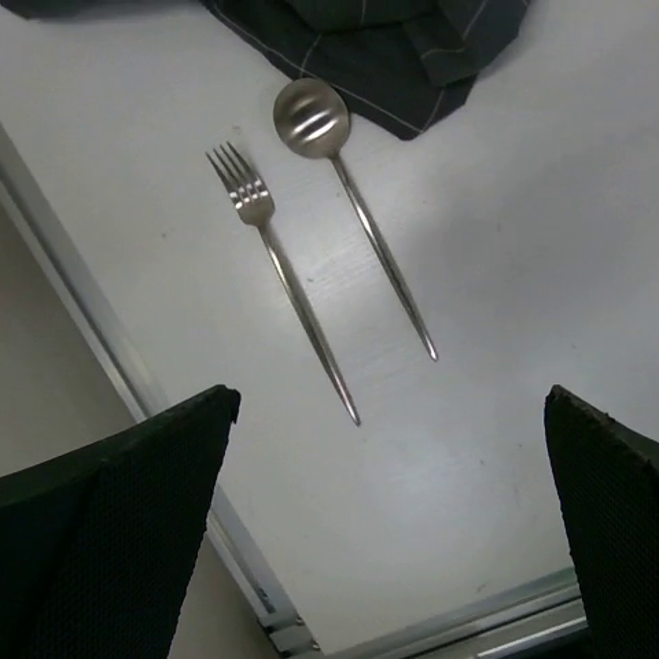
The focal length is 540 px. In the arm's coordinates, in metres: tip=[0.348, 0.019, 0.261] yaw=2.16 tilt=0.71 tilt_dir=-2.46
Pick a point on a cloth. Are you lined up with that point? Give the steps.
Cloth: pixel (404, 61)
Where the gripper would land if lowered vertically: (429, 298)
Offset right in the image ≈ -0.016 m
Offset up in the image ≈ 0.154 m
Image right, in the arm's axes = (cos(yaw), sin(yaw)) = (cos(2.16), sin(2.16)) = (-0.556, 0.831)
Image up, in the arm's axes = (-sin(yaw), cos(yaw)) = (-0.831, -0.556)
Move = offset right * image right + offset up * image up = -0.016 * (-0.556, 0.831) + 0.154 * (-0.831, -0.556) = (-0.119, -0.099) m
New position = tip + move = (0.348, 0.019) + (-0.119, -0.099) = (0.229, -0.080) m
Distance to move = sqrt((-0.119)^2 + (-0.099)^2) = 0.155 m
Lined up (within 0.02 m)? 0.155 >= 0.02, so no
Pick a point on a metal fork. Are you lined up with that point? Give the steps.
Metal fork: pixel (249, 192)
Where the gripper would land if lowered vertically: (429, 298)
Offset right in the image ≈ -0.126 m
Offset up in the image ≈ 0.074 m
Image right, in the arm's axes = (cos(yaw), sin(yaw)) = (cos(2.16), sin(2.16)) = (-0.556, 0.831)
Image up, in the arm's axes = (-sin(yaw), cos(yaw)) = (-0.831, -0.556)
Move = offset right * image right + offset up * image up = -0.126 * (-0.556, 0.831) + 0.074 * (-0.831, -0.556) = (0.009, -0.146) m
New position = tip + move = (0.348, 0.019) + (0.009, -0.146) = (0.357, -0.127) m
Distance to move = sqrt(0.009^2 + (-0.146)^2) = 0.146 m
Lined up (within 0.02 m)? 0.146 >= 0.02, so no
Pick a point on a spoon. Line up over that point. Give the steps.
Spoon: pixel (313, 124)
Where the gripper would land if lowered vertically: (429, 298)
Offset right in the image ≈ -0.076 m
Offset up in the image ≈ 0.117 m
Image right, in the arm's axes = (cos(yaw), sin(yaw)) = (cos(2.16), sin(2.16)) = (-0.556, 0.831)
Image up, in the arm's axes = (-sin(yaw), cos(yaw)) = (-0.831, -0.556)
Move = offset right * image right + offset up * image up = -0.076 * (-0.556, 0.831) + 0.117 * (-0.831, -0.556) = (-0.055, -0.128) m
New position = tip + move = (0.348, 0.019) + (-0.055, -0.128) = (0.293, -0.109) m
Distance to move = sqrt((-0.055)^2 + (-0.128)^2) = 0.139 m
Lined up before the move (within 0.02 m)? 0.139 >= 0.02, so no
